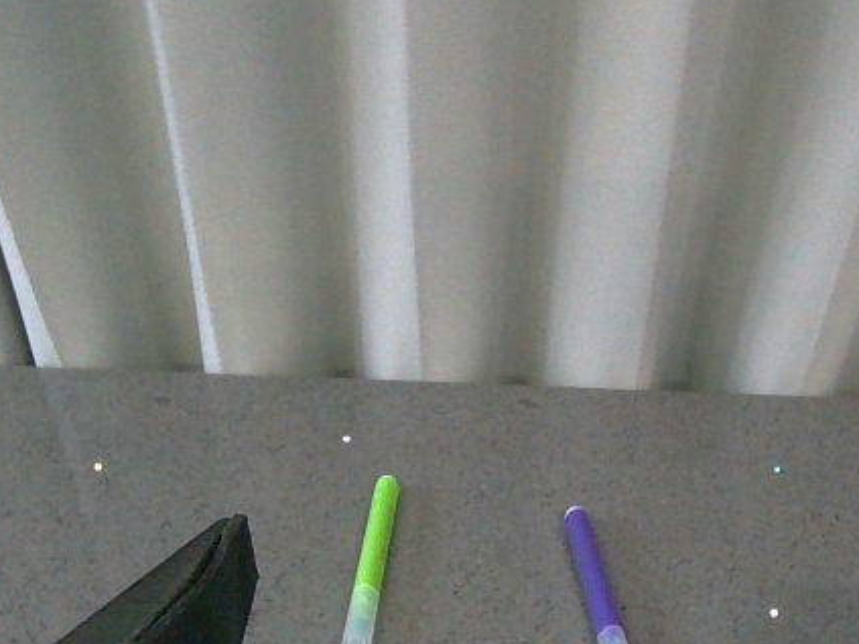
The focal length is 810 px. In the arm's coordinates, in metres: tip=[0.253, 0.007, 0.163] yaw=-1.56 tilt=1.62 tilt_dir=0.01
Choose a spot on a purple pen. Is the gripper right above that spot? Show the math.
Purple pen: pixel (606, 622)
Where the gripper would land: below the picture
Gap right in the picture ≈ 0.058 m
Gap up in the picture ≈ 0.255 m
Picture right, in the arm's axes = (cos(yaw), sin(yaw)) = (cos(-1.56), sin(-1.56)) = (0.011, -1.000)
Picture up, in the arm's axes = (-sin(yaw), cos(yaw)) = (1.000, 0.011)
Move = gap right · picture right + gap up · picture up = 0.058 · (0.011, -1.000) + 0.255 · (1.000, 0.011) = (0.256, -0.055) m
Target = tip + move = (0.253, 0.007) + (0.256, -0.055) = (0.509, -0.048) m
Length of the move = √(0.256² + (-0.055)²) = 0.262 m
Lined up (within 0.02 m)? 0.262 ≥ 0.02, so no
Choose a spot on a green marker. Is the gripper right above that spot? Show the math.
Green marker: pixel (358, 642)
Where the gripper would land: below the picture
Gap right in the picture ≈ -0.076 m
Gap up in the picture ≈ 0.239 m
Picture right, in the arm's axes = (cos(yaw), sin(yaw)) = (cos(-1.56), sin(-1.56)) = (0.011, -1.000)
Picture up, in the arm's axes = (-sin(yaw), cos(yaw)) = (1.000, 0.011)
Move = gap right · picture right + gap up · picture up = -0.076 · (0.011, -1.000) + 0.239 · (1.000, 0.011) = (0.238, 0.079) m
Target = tip + move = (0.253, 0.007) + (0.238, 0.079) = (0.491, 0.086) m
Length of the move = √(0.238² + 0.079²) = 0.251 m
Lined up (within 0.02 m)? 0.251 ≥ 0.02, so no
